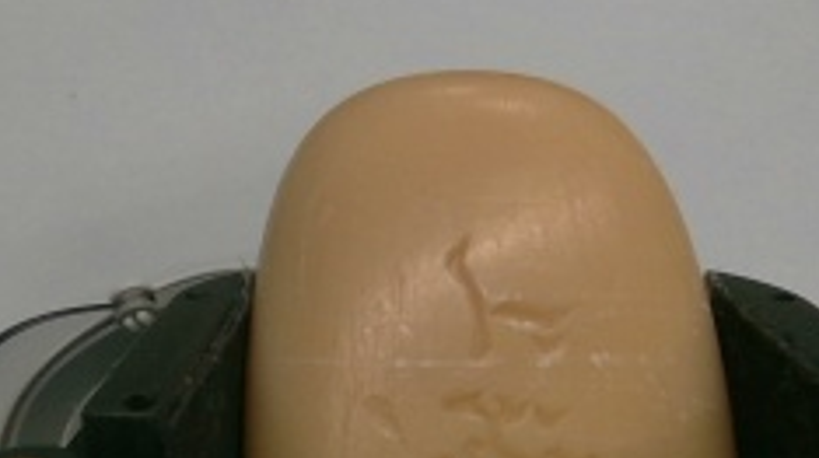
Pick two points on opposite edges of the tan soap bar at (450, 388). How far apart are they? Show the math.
True span ≈ 5.0 cm
Edge pixels: (250, 388), (722, 388)
Span in the image = 722 − 250 = 472 px
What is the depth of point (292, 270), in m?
0.081
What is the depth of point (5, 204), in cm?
24.3
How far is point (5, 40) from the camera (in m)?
0.284
